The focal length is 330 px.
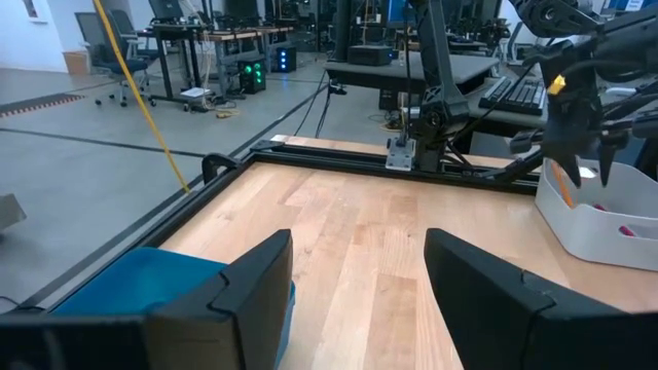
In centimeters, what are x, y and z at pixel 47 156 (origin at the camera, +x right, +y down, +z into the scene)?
(-246.3, -27.0, 285.5)

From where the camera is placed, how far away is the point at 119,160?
2810mm

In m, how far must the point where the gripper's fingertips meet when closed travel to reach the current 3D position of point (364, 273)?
0.331

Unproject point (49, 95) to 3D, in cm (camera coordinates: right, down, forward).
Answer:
(-381.5, -125.7, 445.4)

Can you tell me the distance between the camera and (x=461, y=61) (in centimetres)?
127.0

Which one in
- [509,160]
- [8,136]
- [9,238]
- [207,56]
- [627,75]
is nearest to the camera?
[627,75]

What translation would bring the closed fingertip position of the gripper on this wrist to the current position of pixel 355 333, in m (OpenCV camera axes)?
(0.015, 0.133, 0.237)

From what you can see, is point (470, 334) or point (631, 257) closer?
point (470, 334)

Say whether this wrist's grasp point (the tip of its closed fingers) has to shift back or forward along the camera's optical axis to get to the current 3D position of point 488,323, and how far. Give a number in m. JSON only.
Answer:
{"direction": "back", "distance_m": 0.037}

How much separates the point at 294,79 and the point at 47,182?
3.886 metres

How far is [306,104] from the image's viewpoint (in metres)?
4.441

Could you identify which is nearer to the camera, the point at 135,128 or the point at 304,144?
the point at 304,144

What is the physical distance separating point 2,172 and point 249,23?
3706mm

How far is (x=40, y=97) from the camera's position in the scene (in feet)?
14.241

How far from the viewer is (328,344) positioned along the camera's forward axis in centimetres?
33.4

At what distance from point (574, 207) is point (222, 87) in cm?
457.9

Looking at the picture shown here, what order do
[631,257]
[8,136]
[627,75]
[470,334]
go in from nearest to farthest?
[470,334] < [627,75] < [631,257] < [8,136]

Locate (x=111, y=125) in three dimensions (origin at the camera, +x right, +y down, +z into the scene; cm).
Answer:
(-240.6, -67.8, 360.4)

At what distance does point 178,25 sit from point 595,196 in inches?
170.92

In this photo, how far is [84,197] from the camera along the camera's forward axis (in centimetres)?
227.3

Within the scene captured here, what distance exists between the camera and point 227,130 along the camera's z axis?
3558 millimetres

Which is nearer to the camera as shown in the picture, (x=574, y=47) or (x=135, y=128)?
(x=574, y=47)

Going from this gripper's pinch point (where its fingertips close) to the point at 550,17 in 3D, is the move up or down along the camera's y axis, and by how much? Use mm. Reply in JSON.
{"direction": "up", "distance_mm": 236}

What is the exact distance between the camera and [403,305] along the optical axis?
38.1 centimetres

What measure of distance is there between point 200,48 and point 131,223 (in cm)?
328.9

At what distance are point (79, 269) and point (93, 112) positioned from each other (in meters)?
3.150

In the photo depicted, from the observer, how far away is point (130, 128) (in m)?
3.518
